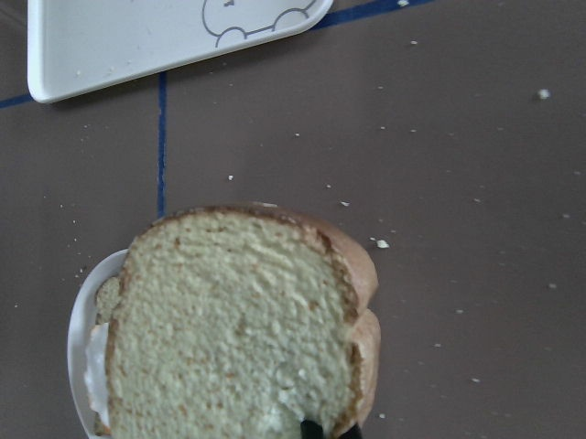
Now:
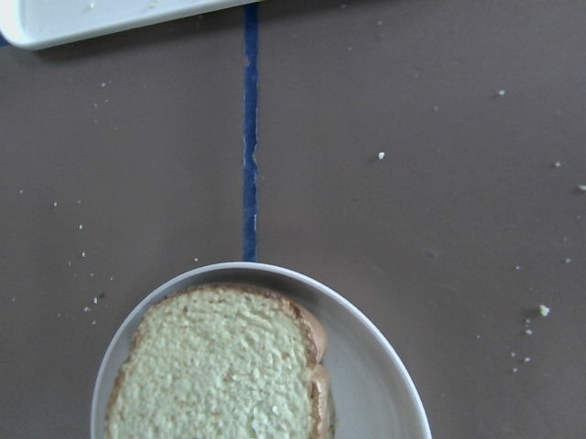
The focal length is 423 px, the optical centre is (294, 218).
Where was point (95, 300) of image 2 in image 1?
[81, 270]
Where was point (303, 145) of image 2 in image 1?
[189, 169]
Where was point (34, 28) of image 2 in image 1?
[49, 90]
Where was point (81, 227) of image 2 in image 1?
[74, 221]
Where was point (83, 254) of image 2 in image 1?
[75, 240]
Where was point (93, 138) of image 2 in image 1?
[80, 163]
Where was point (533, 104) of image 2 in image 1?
[316, 142]
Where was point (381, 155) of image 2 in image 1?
[231, 176]
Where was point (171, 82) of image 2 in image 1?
[120, 125]
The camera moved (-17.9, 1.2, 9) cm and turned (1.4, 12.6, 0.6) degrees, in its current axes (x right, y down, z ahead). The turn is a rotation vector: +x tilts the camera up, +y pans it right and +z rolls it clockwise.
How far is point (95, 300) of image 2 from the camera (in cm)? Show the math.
Same point in image 1: (81, 270)
Lens distortion: small
With the camera's turn undone = (81, 270) rotated by (-1.4, -12.6, -0.6) degrees = (-53, 293)
Shift in x = -53 − 95 = -148 px
Pixels from centre = -53 − 294 = -347 px
Depth = (focal length × move right − pixels from centre × move ahead) ÷ shift = (423 × (-17.9) − (-347) × 9) ÷ (-148) = (-7571.7 − (-3123)) ÷ (-148) = -4448.7 ÷ (-148) = 30.1 cm
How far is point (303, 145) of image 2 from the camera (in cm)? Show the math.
Same point in image 1: (189, 169)
Lens distortion: small
With the camera's turn undone = (189, 169) rotated by (-1.4, -12.6, -0.6) degrees = (83, 177)
Shift in x = 83 − 303 = -220 px
Pixels from centre = 83 − 294 = -211 px
Depth = (focal length × move right − pixels from centre × move ahead) ÷ shift = (423 × (-17.9) − (-211) × 9) ÷ (-220) = (-7571.7 − (-1899)) ÷ (-220) = -5672.7 ÷ (-220) = 25.8 cm
